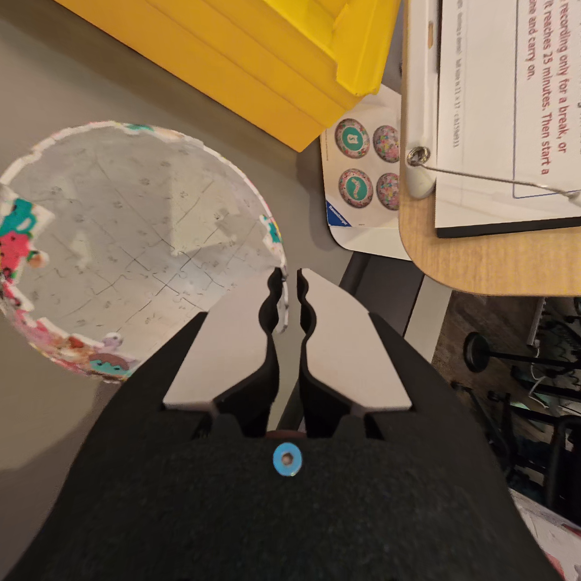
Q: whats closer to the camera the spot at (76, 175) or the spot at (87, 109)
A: The spot at (76, 175), I think.
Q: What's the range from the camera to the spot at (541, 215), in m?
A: Looks like 0.122m.
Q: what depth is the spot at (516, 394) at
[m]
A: 1.716m, roughly.
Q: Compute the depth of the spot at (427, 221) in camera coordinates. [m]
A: I'd estimate 0.153m.
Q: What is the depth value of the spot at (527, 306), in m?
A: It's about 1.871m away.
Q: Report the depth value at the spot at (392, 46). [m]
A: About 0.337m.
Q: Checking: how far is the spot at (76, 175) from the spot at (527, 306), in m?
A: That's roughly 2.608m.
